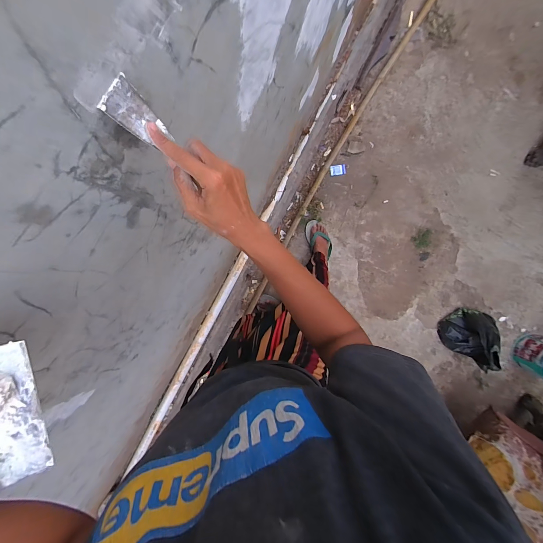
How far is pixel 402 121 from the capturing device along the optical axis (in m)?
1.25

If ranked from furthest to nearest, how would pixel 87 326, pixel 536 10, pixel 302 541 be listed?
pixel 536 10
pixel 87 326
pixel 302 541

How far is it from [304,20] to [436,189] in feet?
3.21

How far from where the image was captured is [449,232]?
1.28 meters

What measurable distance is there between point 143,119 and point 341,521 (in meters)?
0.37

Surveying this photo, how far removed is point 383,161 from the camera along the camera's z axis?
1.27m

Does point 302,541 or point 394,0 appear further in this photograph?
point 394,0

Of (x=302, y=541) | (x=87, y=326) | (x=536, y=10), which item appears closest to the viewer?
(x=302, y=541)

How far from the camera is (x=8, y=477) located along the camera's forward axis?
0.756 ft

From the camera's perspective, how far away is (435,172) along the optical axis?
1.27 m

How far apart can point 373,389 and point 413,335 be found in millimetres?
1230

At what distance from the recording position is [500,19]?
1.19 meters

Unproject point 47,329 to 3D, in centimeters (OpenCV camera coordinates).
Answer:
(-27.6, 7.2, 34.4)

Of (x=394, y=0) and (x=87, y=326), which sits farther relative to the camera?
(x=394, y=0)

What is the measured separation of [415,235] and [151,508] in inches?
53.75

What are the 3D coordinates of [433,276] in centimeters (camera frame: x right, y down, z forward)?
(75.9, 2.2, 130.6)

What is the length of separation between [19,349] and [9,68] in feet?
0.67

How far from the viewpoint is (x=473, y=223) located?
1241mm

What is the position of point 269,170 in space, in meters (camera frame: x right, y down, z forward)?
(-0.007, -0.364, 1.004)

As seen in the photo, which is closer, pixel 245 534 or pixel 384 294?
pixel 245 534

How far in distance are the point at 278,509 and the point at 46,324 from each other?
12.87 inches

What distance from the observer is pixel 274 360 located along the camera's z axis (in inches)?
23.20

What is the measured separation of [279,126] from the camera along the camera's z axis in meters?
0.84
